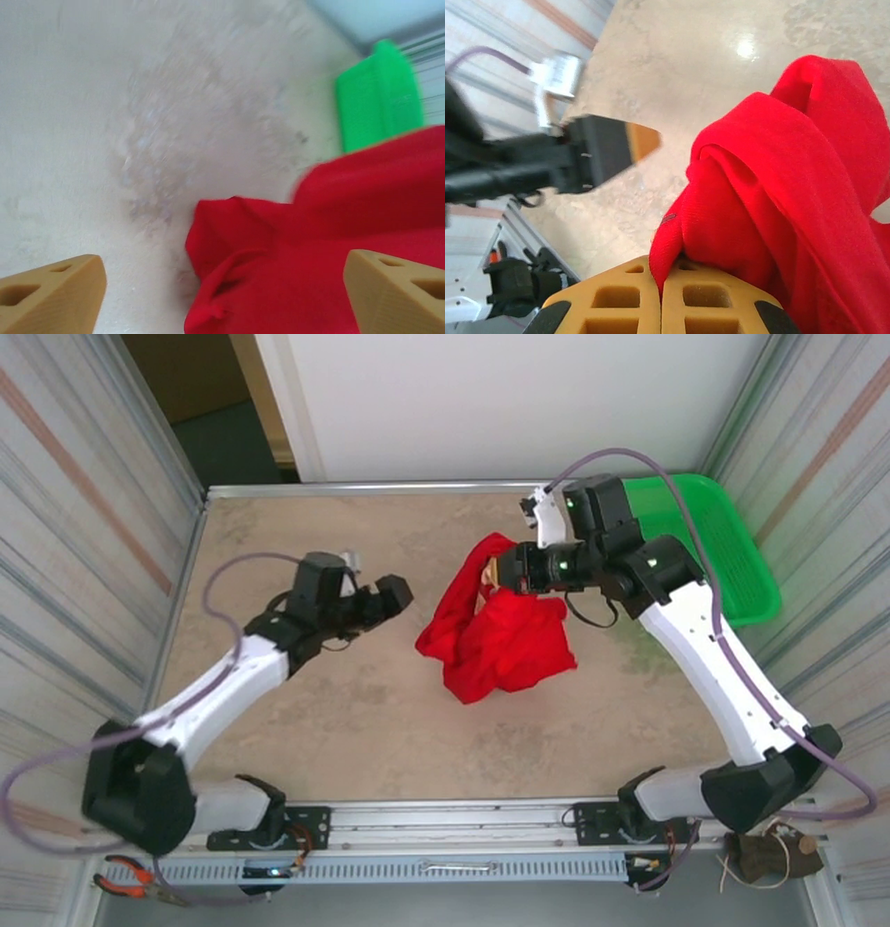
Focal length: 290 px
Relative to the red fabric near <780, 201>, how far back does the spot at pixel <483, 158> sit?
16.4 cm

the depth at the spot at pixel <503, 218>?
75.7 cm

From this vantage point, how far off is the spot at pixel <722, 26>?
50.6 cm

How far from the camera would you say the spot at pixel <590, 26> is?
75.2 cm

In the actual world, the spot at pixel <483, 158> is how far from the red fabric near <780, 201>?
24.9 cm

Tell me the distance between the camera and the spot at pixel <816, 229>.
7.4 cm

